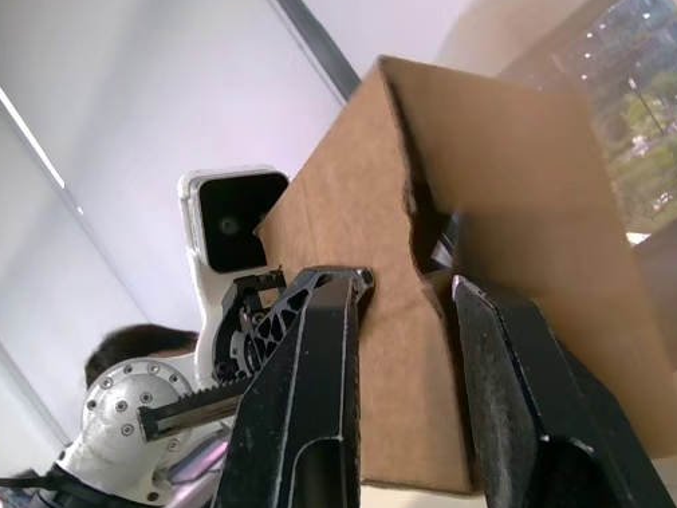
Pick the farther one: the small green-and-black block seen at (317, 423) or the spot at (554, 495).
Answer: I can't tell, because I don't see any small green-and-black block.
